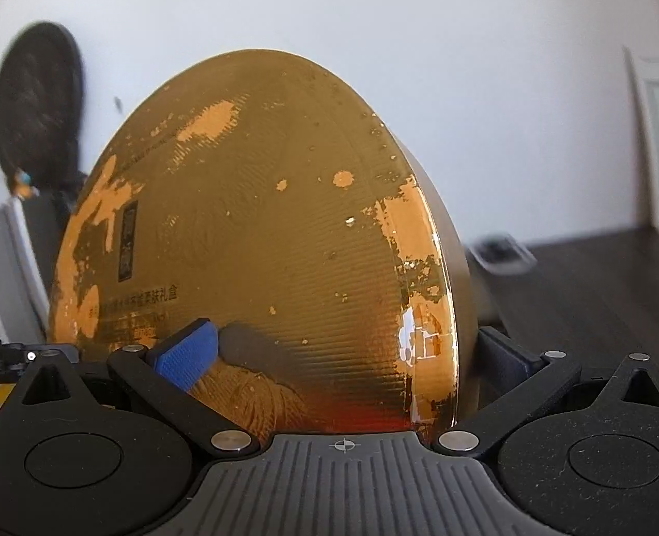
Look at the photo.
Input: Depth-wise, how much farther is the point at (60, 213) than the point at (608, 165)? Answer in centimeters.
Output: ~10.6 cm
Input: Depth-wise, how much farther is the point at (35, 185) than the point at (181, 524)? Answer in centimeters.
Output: ~59.7 cm
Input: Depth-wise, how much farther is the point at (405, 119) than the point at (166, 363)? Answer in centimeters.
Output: ~49.2 cm
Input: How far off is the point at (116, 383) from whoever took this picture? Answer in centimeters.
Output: ~8.1 cm
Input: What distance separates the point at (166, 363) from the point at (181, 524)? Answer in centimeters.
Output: ~6.0 cm
